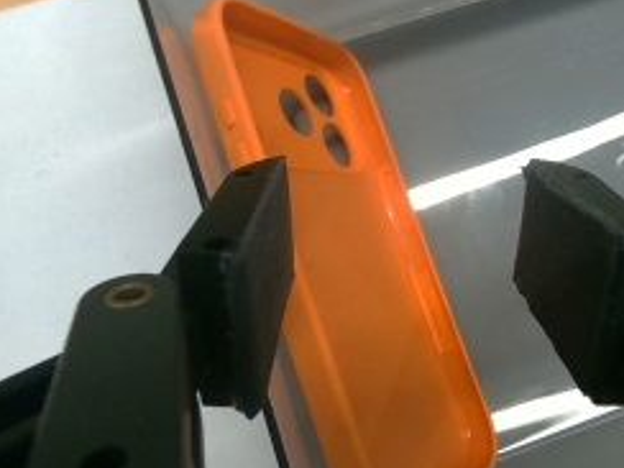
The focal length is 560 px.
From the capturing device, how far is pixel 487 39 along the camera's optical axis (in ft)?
0.69

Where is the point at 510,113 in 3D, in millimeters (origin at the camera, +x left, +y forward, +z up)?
(-75, 205, 46)

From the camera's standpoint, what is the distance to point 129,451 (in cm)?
5.5

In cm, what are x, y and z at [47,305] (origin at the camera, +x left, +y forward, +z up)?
(9.4, 20.8, -2.6)

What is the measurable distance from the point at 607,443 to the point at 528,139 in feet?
0.37

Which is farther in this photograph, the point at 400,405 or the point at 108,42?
the point at 108,42

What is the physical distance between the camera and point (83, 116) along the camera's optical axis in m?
0.22

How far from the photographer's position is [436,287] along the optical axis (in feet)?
0.62

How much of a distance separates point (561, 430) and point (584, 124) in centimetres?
11.3

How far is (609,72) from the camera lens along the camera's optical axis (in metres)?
0.20

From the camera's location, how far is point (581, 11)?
210 mm

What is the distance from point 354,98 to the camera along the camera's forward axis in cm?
20.2

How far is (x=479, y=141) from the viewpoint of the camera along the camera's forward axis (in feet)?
0.67

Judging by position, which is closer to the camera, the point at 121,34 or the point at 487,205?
the point at 487,205

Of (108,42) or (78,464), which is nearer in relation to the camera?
(78,464)

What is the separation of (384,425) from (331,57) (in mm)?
124

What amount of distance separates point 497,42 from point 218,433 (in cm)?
17.8

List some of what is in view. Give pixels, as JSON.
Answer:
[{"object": "orange phone case", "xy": [377, 331]}]
